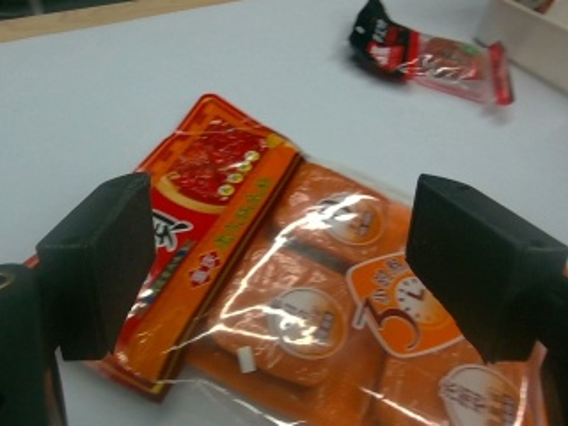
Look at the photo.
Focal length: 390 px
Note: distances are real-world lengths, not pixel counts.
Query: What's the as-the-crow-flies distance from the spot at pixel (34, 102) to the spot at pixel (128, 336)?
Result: Roughly 195 millimetres in a straight line.
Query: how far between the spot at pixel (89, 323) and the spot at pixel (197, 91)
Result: I'd say 257 millimetres.
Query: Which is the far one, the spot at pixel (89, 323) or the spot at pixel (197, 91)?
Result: The more distant is the spot at pixel (197, 91).
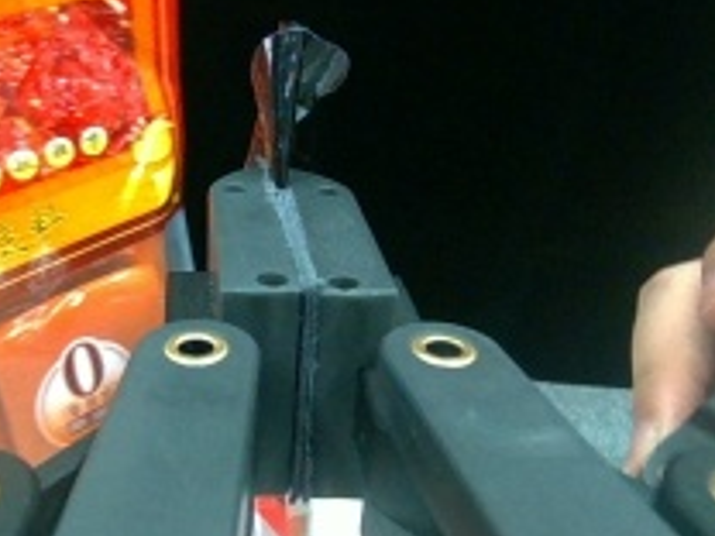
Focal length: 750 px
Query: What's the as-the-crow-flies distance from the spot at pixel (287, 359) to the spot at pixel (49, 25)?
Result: Roughly 150 millimetres in a straight line.
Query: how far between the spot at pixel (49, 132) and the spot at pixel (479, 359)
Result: I'd say 162 millimetres.
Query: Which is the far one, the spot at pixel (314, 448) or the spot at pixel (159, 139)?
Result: The more distant is the spot at pixel (159, 139).
